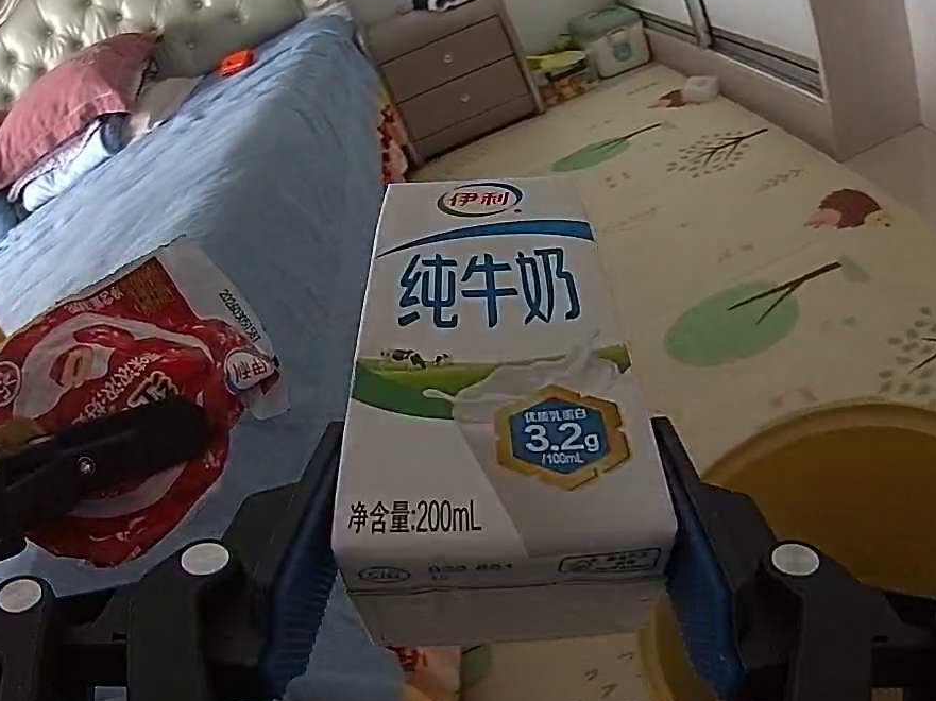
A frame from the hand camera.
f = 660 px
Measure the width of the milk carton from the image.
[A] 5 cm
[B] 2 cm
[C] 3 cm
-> A
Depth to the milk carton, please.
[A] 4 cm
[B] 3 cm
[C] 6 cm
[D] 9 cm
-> D
